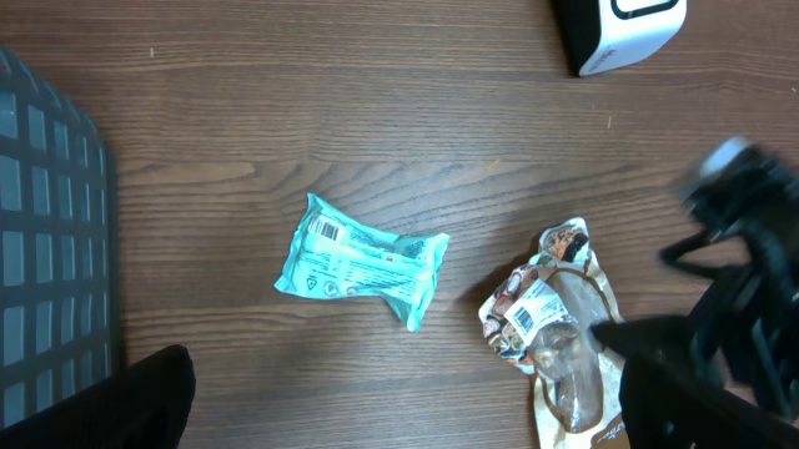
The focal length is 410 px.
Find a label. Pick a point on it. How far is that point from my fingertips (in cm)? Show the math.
Where the fingertips would meet: pixel (397, 369), depth ≈ 9.5 cm
Label: pixel (537, 309), depth ≈ 31.8 cm
Ahead = object depth - fingertip depth = 31.8 - 9.5 = 22.3 cm
Right of the fingertips ≈ 10.7 cm
Down from the fingertips ≈ 3.2 cm
Total distance = √(ahead² + right² + down²) = √(22.3² + 10.7² + 3.2²) = 24.9 cm
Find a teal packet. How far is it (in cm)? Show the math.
Position in the image: (351, 261)
Edges: (292, 241), (435, 284)
Size in pixels = √((435 - 292)² + (284 - 241)²) = 149 px
Actual size ≈ 12.6 cm
Distance from the camera = focal length · actual size / size in pixels = 410 · 12.6 / 149 = 34.7 cm
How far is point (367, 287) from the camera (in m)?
0.33
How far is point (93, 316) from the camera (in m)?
0.28
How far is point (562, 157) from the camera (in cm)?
39.8
